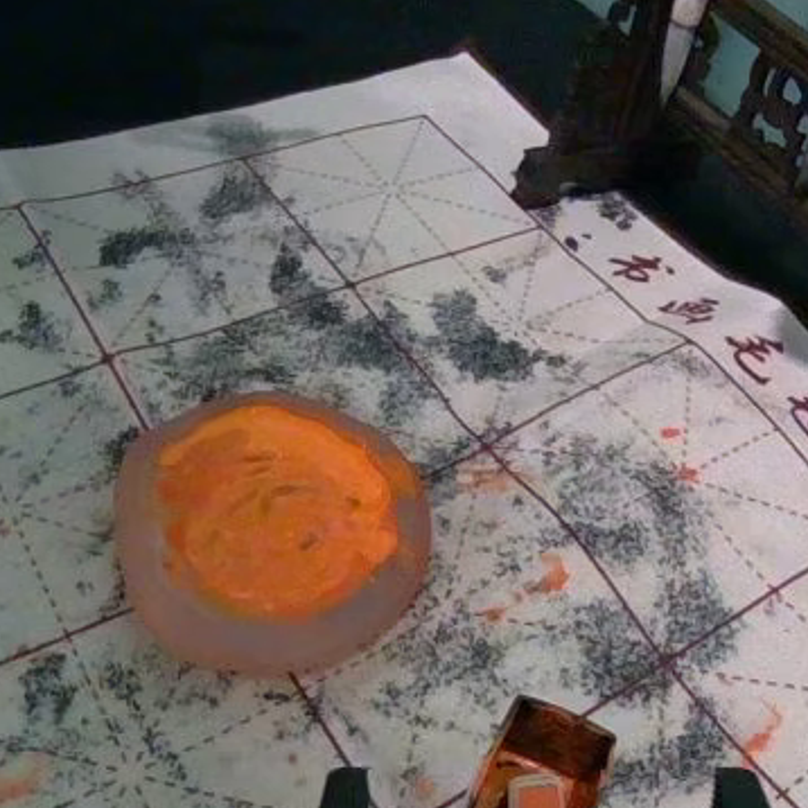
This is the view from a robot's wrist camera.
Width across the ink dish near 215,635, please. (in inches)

My estimate is 3.7in.

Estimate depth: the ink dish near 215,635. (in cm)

24.8cm, roughly.

